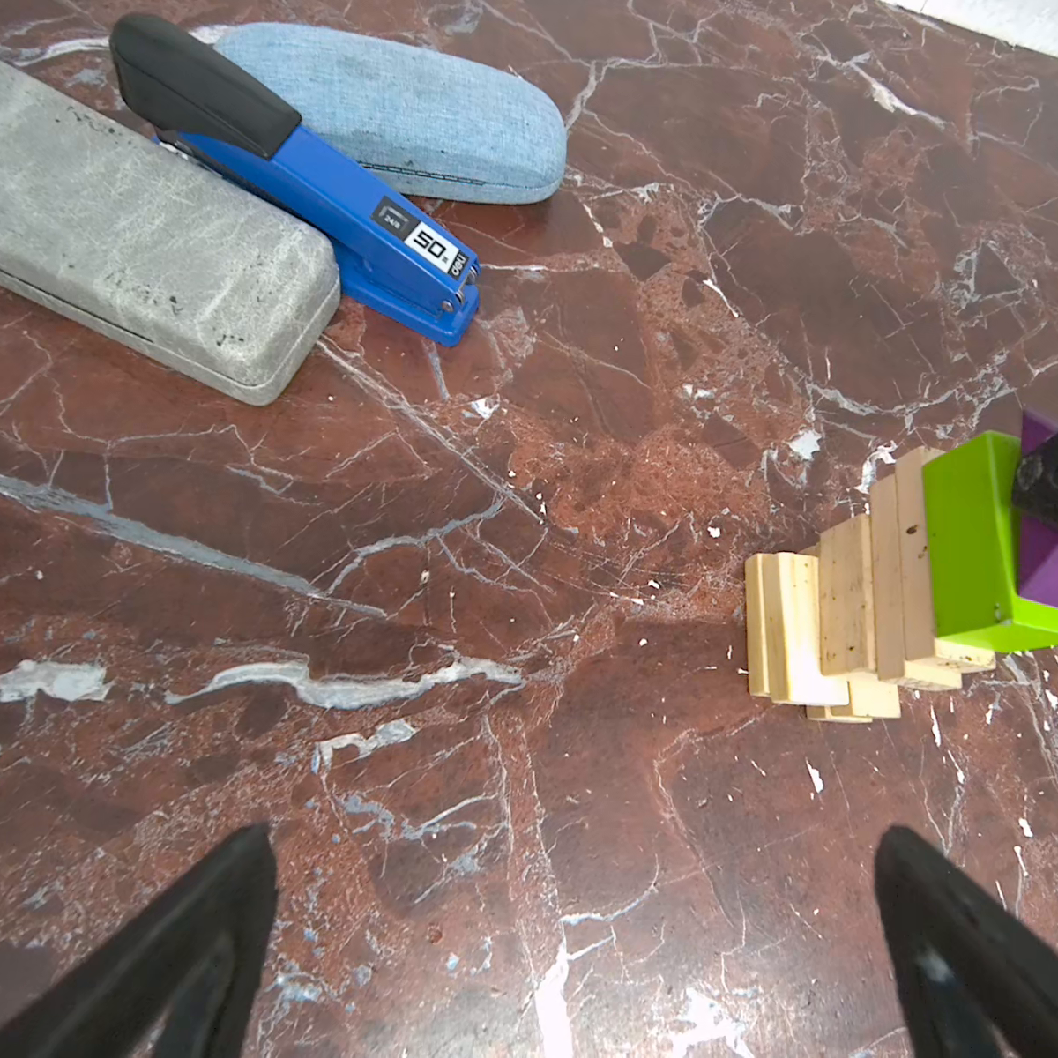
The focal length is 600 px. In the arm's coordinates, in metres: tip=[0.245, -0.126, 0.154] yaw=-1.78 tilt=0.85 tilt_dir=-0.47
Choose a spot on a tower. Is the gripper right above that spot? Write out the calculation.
Tower: pixel (855, 606)
Spot straight below the gripper: (467, 808)
Error right in the image ~ 0.143 m
Error up in the image ~ 0.069 m
Image right, in the arm's axes = (cos(yaw), sin(yaw)) = (cos(-1.78), sin(-1.78)) = (-0.208, -0.978)
Image up, in the arm's axes = (-sin(yaw), cos(yaw)) = (0.978, -0.208)
Move = error right * image right + error up * image up = 0.143 * (-0.208, -0.978) + 0.069 * (0.978, -0.208) = (0.038, -0.154) m
Goal = tip + move = (0.245, -0.126) + (0.038, -0.154) = (0.283, -0.280) m
Length of the move = sqrt(0.038**2 + (-0.154)**2) = 0.159 m
Lined up (within 0.02 m)? 0.159 >= 0.02, so no
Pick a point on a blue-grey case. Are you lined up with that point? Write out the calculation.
Blue-grey case: pixel (397, 112)
Spot straight below the gripper: (467, 808)
Error right in the image ~ -0.052 m
Error up in the image ~ 0.271 m
Image right, in the arm's axes = (cos(yaw), sin(yaw)) = (cos(-1.78), sin(-1.78)) = (-0.208, -0.978)
Image up, in the arm's axes = (-sin(yaw), cos(yaw)) = (0.978, -0.208)
Move = error right * image right + error up * image up = -0.052 * (-0.208, -0.978) + 0.271 * (0.978, -0.208) = (0.276, -0.006) m
Goal = tip + move = (0.245, -0.126) + (0.276, -0.006) = (0.521, -0.132) m
Length of the move = sqrt(0.276**2 + (-0.006)**2) = 0.276 m
Lined up (within 0.02 m)? 0.276 >= 0.02, so no
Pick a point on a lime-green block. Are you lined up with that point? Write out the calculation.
Lime-green block: pixel (970, 540)
Spot straight below the gripper: (467, 808)
Error right in the image ~ 0.144 m
Error up in the image ~ 0.078 m
Image right, in the arm's axes = (cos(yaw), sin(yaw)) = (cos(-1.78), sin(-1.78)) = (-0.208, -0.978)
Image up, in the arm's axes = (-sin(yaw), cos(yaw)) = (0.978, -0.208)
Move = error right * image right + error up * image up = 0.144 * (-0.208, -0.978) + 0.078 * (0.978, -0.208) = (0.046, -0.157) m
Goal = tip + move = (0.245, -0.126) + (0.046, -0.157) = (0.291, -0.283) m
Length of the move = sqrt(0.046**2 + (-0.157)**2) = 0.164 m
Lined up (within 0.02 m)? 0.164 >= 0.02, so no
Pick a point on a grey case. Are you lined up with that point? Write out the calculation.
Grey case: pixel (66, 209)
Spot straight below the gripper: (467, 808)
Error right in the image ~ -0.161 m
Error up in the image ~ 0.194 m
Image right, in the arm's axes = (cos(yaw), sin(yaw)) = (cos(-1.78), sin(-1.78)) = (-0.208, -0.978)
Image up, in the arm's axes = (-sin(yaw), cos(yaw)) = (0.978, -0.208)
Move = error right * image right + error up * image up = -0.161 * (-0.208, -0.978) + 0.194 * (0.978, -0.208) = (0.223, 0.117) m
Goal = tip + move = (0.245, -0.126) + (0.223, 0.117) = (0.468, -0.009) m
Length of the move = sqrt(0.223**2 + 0.117**2) = 0.252 m
Lined up (within 0.02 m)? 0.252 >= 0.02, so no
